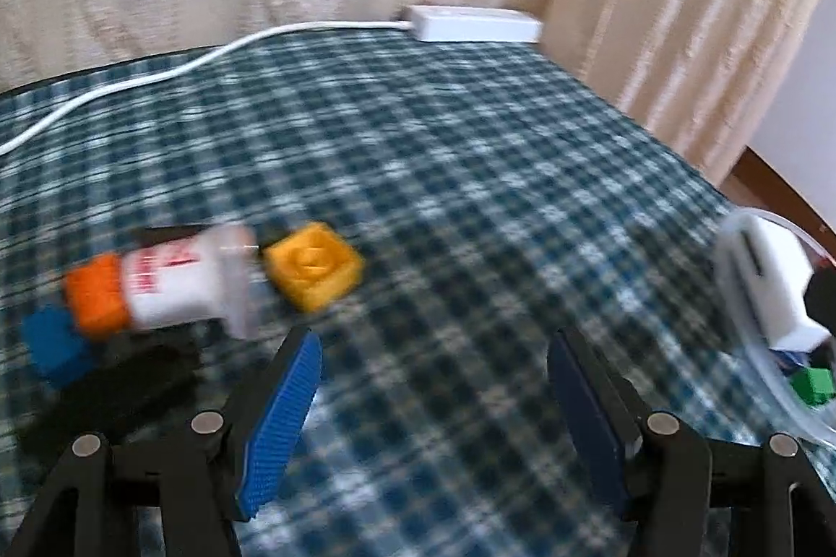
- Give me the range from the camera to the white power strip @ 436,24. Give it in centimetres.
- The depth is 44.4 cm.
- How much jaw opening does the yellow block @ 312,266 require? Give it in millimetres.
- The yellow block @ 312,266: about 40 mm.
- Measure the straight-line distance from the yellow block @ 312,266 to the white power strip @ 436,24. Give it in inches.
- Roughly 13.5 in in a straight line.
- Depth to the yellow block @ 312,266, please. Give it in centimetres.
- I'd estimate 19.6 cm.
